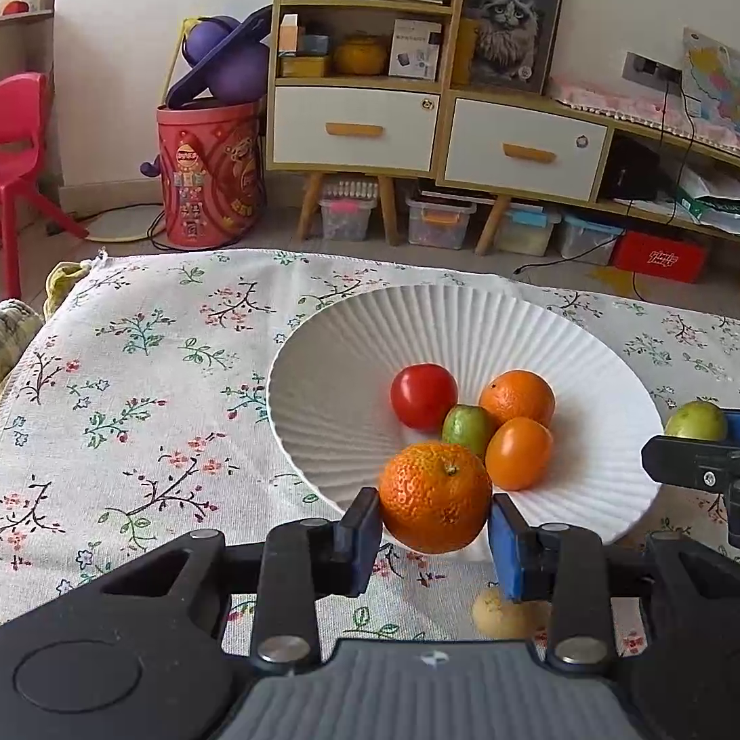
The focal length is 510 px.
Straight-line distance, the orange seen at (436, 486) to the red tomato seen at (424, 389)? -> 12.7 centimetres
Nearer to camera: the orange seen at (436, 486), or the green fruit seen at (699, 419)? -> the orange
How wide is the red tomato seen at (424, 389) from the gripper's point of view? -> 3.5 centimetres
